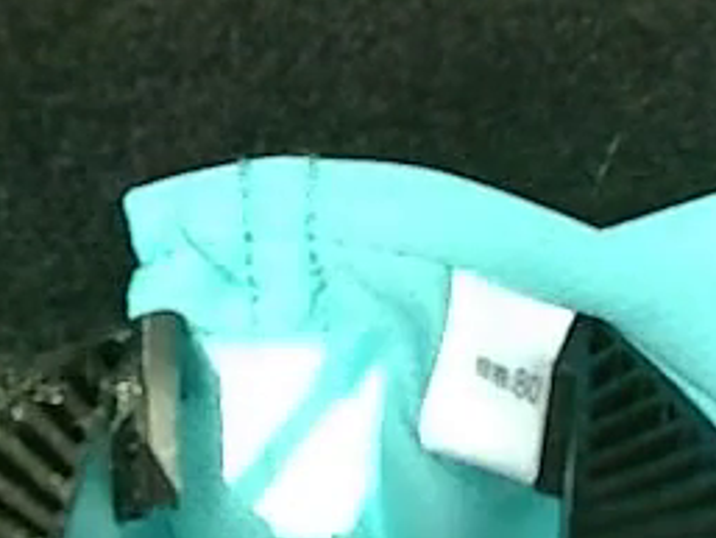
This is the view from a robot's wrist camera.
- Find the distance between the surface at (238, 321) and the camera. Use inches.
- 4.8in
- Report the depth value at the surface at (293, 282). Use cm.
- 12.1cm
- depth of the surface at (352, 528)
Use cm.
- 12.6cm
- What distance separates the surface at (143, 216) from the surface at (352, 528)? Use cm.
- 3.7cm
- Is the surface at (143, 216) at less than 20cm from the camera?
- yes
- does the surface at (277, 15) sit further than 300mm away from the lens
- no
